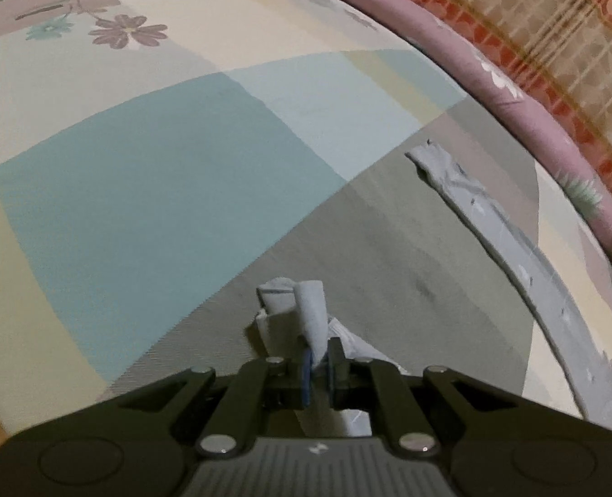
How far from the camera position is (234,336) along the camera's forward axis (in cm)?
16.9

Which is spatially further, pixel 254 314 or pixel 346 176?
pixel 346 176

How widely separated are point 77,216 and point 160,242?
0.056 meters

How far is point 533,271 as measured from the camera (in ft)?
1.135

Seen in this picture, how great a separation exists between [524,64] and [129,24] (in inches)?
91.86

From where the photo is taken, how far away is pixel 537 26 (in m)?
1.442

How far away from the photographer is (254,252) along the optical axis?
202mm

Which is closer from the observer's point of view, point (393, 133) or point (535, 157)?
point (393, 133)

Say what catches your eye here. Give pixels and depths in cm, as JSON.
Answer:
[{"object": "checked curtain", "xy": [571, 50], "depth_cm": 138.9}, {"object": "pink bolster", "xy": [480, 72], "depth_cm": 69.0}]

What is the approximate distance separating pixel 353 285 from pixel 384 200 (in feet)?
0.327

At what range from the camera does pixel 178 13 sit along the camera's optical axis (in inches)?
13.74

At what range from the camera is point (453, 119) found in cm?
51.2

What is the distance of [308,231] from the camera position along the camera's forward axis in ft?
0.752

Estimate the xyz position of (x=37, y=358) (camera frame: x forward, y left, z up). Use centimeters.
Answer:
(11.8, 13.0, -5.0)

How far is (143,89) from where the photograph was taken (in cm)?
24.3

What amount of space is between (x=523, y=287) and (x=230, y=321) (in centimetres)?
30.1

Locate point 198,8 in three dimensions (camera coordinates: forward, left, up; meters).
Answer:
(0.381, 0.158, 0.349)

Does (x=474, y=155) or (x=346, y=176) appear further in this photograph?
(x=474, y=155)
